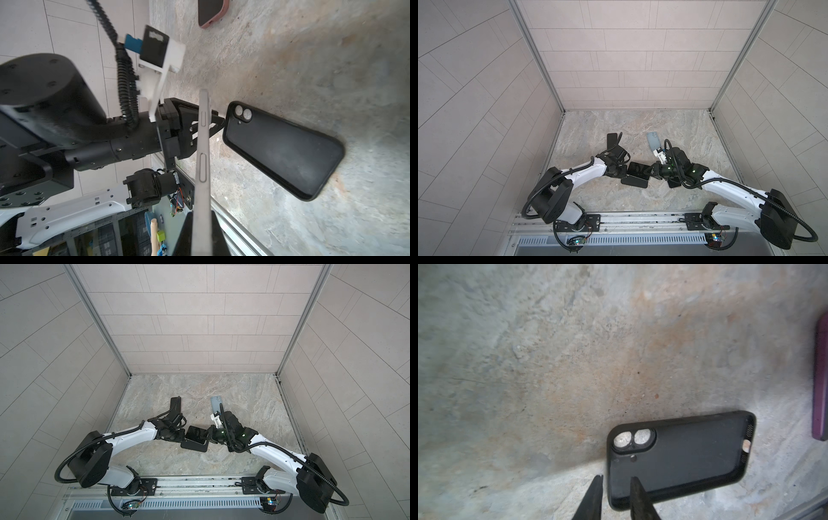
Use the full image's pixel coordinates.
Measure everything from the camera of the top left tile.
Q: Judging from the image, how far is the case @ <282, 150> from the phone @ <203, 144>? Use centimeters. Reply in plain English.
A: Close to 14.3 centimetres.
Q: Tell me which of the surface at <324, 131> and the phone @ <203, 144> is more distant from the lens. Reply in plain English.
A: The surface at <324, 131> is more distant.
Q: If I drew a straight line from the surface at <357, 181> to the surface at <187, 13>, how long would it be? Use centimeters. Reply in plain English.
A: roughly 39.2 centimetres
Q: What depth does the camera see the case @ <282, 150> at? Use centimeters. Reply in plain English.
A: Approximately 18.5 centimetres.
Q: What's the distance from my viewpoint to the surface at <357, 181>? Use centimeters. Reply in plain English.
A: Roughly 13.2 centimetres.
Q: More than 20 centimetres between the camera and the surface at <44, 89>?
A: Nope
